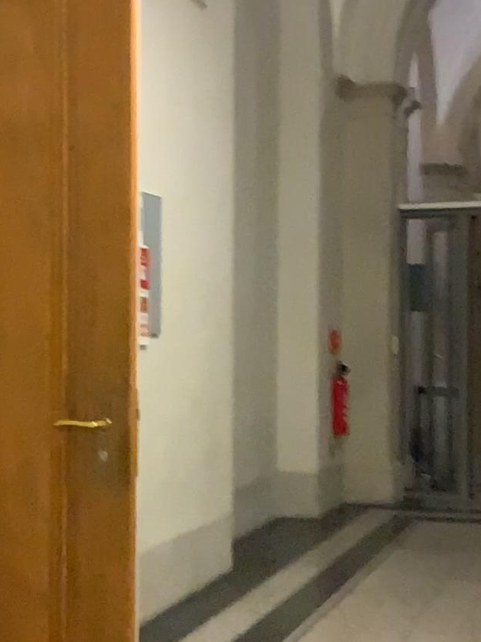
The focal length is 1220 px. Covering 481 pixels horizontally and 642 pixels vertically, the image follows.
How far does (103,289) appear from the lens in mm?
3018

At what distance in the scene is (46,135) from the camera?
3.11m

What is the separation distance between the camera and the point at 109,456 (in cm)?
303

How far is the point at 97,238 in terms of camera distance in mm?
3018
